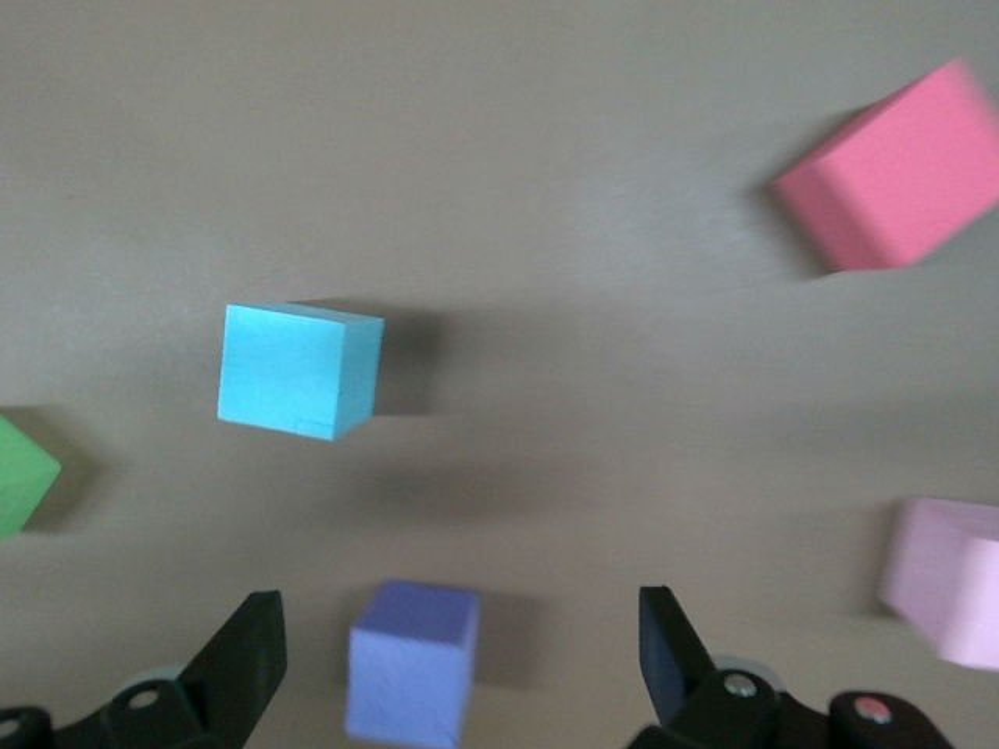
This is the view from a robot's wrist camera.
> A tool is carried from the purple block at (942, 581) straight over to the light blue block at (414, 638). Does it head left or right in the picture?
left
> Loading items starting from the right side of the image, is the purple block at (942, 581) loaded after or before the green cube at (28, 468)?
before
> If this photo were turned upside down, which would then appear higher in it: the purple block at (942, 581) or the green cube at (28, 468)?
the purple block
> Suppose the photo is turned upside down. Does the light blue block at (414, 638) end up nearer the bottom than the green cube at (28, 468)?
no
